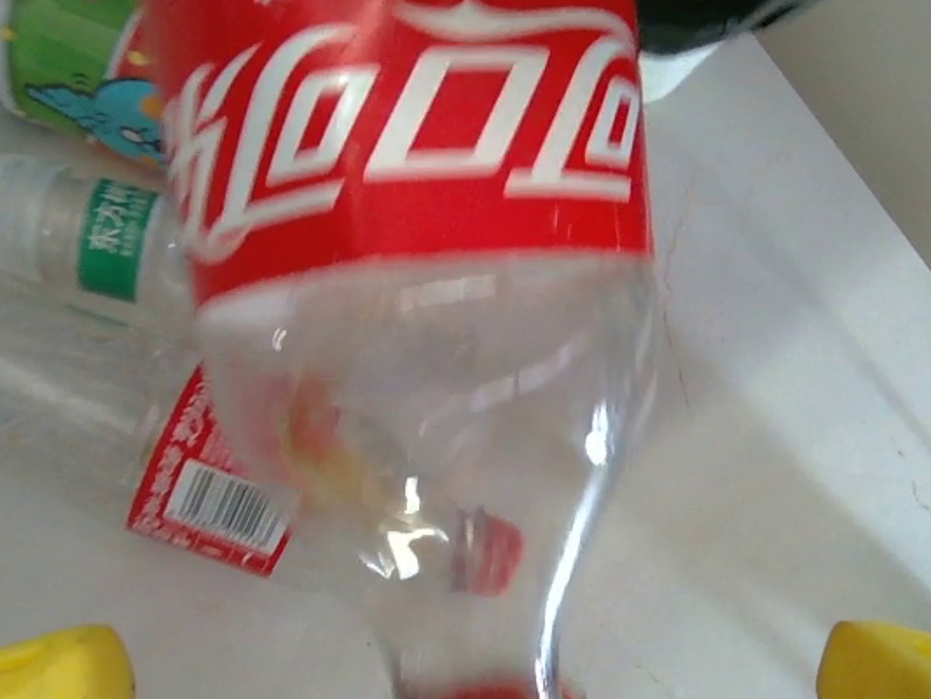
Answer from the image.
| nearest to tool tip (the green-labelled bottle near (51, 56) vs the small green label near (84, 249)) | The small green label |
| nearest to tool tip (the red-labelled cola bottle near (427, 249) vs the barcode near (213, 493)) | The red-labelled cola bottle |
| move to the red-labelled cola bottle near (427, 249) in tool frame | 0.2 inches left / 2.1 inches up / 0.3 inches forward |
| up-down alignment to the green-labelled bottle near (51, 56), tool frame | 3.1 inches up |
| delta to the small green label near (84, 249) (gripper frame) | 5.0 inches left / 0.8 inches up / 6.0 inches forward |
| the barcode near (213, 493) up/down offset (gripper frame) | 1.5 inches down |
